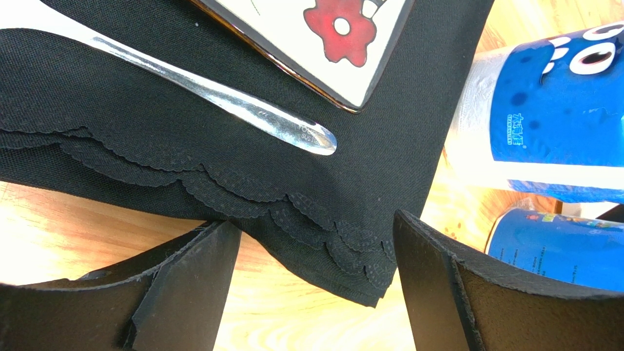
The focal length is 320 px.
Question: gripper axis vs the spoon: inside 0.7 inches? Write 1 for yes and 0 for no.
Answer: 0

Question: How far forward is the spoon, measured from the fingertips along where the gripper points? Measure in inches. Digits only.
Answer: 1.4

